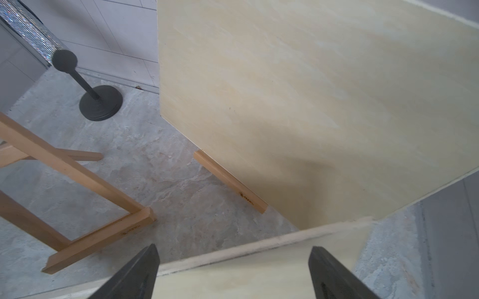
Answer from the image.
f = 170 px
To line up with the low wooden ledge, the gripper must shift left.
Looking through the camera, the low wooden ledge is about 355 mm away.
